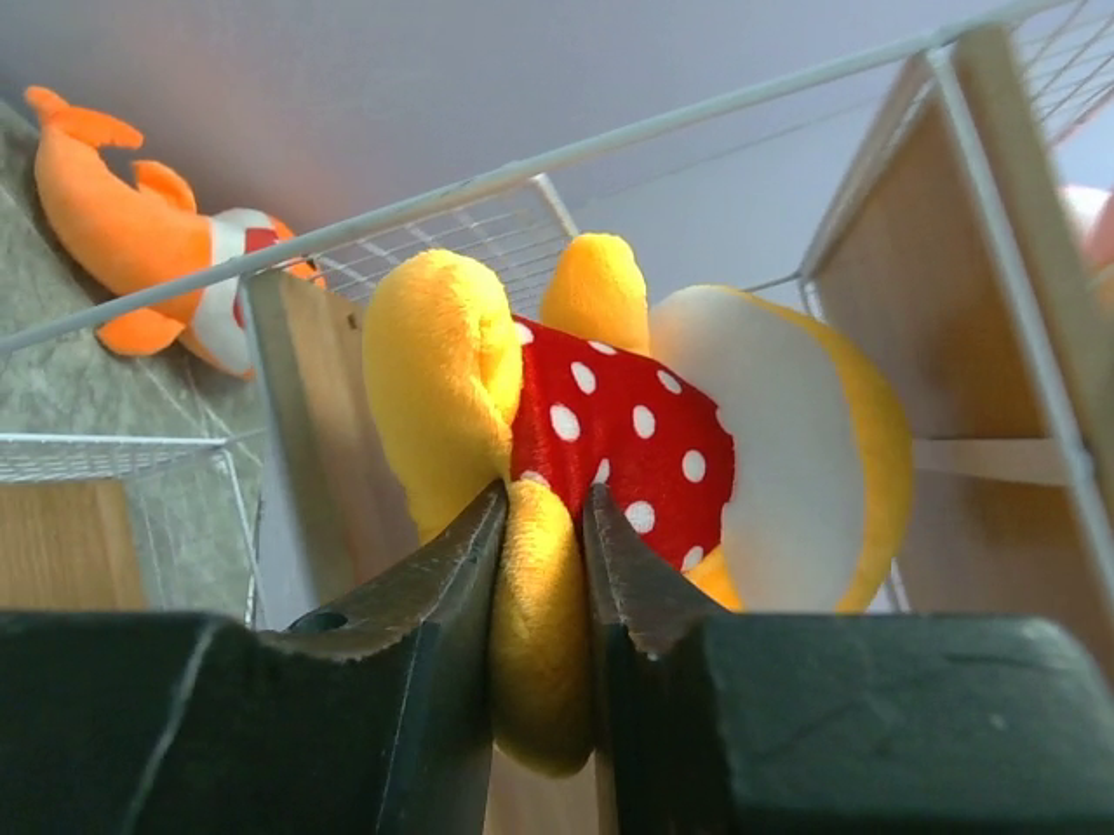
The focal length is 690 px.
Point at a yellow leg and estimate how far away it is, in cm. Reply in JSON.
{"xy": [540, 653], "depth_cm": 9.7}
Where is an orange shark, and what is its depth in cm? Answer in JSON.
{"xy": [141, 235], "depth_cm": 40.8}
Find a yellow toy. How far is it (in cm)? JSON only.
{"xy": [749, 442], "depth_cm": 18.3}
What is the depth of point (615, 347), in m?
0.189
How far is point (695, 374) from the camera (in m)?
0.192
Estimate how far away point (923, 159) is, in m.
0.168
